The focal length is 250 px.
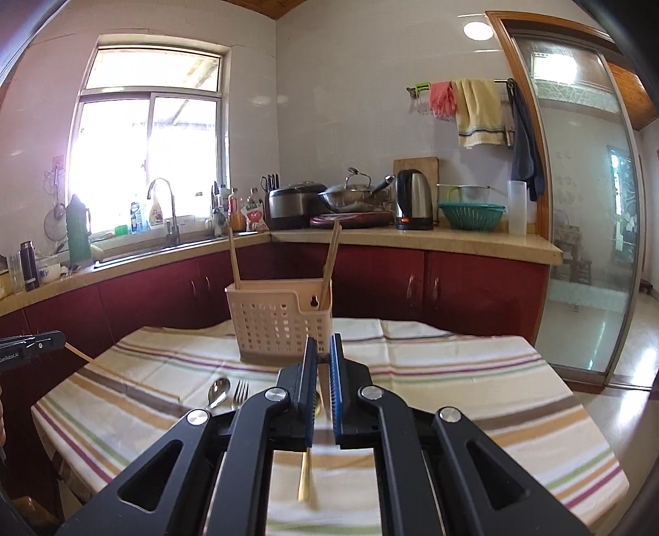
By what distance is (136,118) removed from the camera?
3.287 ft

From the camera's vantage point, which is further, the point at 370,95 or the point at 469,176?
the point at 370,95

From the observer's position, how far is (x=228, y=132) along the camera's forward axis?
1427 millimetres

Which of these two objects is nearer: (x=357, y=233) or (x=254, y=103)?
(x=357, y=233)

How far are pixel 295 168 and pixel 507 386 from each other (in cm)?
179.6

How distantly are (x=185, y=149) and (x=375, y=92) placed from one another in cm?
125.1

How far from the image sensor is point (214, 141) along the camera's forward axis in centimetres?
147.9

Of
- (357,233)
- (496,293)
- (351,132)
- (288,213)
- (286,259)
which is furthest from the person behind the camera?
(351,132)

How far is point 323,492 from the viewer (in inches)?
7.64

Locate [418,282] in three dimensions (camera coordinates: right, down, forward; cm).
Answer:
(29.3, 0.0, 72.3)

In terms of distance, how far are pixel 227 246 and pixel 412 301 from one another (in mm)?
725

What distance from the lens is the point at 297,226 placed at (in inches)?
48.15

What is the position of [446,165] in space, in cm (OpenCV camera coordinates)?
(61.7, -57.9, 103.8)

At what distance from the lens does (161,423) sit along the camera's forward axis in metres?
0.28

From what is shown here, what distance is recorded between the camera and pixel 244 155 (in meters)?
1.56

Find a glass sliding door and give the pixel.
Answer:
(589, 248)

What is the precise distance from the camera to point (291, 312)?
0.41 metres

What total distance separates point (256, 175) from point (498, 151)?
60.90 inches
